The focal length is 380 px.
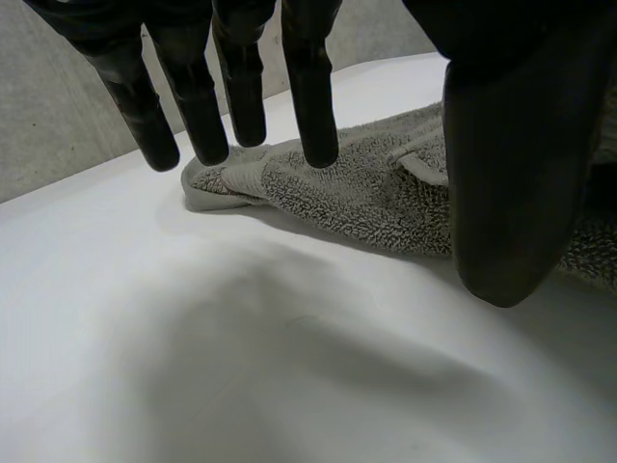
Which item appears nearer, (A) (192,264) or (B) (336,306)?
(B) (336,306)

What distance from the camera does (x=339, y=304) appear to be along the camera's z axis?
0.597 ft

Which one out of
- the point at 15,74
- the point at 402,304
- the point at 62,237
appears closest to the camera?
the point at 402,304

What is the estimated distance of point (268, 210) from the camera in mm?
295

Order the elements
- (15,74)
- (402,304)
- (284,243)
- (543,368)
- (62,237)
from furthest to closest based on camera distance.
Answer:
(15,74) → (62,237) → (284,243) → (402,304) → (543,368)

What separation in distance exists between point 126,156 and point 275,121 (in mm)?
259

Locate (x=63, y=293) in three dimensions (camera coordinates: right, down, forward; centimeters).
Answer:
(-16.6, 4.0, 25.3)

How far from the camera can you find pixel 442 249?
0.191 meters

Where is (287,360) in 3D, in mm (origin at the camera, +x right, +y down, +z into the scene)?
(-9, 53, 158)

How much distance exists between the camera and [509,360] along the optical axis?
138 millimetres

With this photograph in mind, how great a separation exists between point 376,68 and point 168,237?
676 millimetres

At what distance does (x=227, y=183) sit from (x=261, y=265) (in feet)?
0.314

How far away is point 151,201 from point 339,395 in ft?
1.025

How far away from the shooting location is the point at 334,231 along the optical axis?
234 millimetres

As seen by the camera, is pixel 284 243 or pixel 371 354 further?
pixel 284 243

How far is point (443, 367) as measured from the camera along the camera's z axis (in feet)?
0.461

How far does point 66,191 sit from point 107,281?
340mm

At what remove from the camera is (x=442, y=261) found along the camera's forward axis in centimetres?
19.6

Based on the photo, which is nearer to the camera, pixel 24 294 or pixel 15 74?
pixel 24 294

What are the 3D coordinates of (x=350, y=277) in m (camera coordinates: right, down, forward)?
(0.021, 0.022, 0.198)

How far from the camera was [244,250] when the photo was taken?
24.8cm

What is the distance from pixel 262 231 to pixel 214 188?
72 mm

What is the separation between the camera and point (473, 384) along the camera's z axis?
13.2 centimetres
